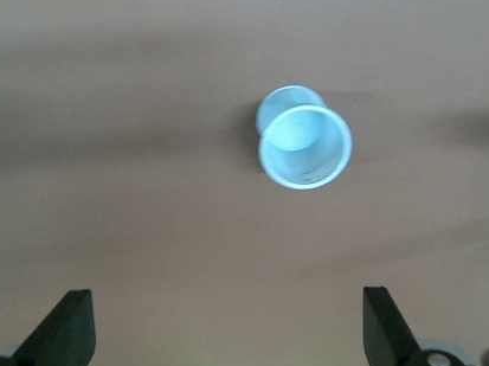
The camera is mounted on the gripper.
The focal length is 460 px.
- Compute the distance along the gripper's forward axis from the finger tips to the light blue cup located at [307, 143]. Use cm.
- Approx. 39.0 cm.
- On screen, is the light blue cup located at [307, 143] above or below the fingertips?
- Above.
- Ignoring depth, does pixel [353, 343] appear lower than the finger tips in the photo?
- Yes.
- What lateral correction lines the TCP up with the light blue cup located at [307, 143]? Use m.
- Right: 0.073 m.
